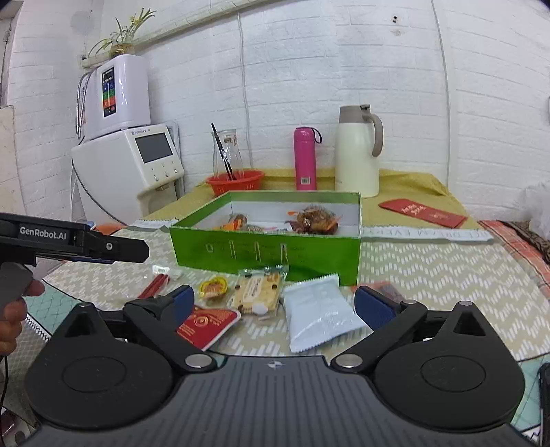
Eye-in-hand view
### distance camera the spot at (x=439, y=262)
33.2 cm

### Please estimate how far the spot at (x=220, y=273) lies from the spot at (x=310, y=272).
13.4 cm

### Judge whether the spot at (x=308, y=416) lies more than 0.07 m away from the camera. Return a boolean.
false

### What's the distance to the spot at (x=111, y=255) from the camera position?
15.6 cm

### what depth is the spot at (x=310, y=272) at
32.2 cm

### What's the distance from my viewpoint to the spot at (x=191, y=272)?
37.6 cm

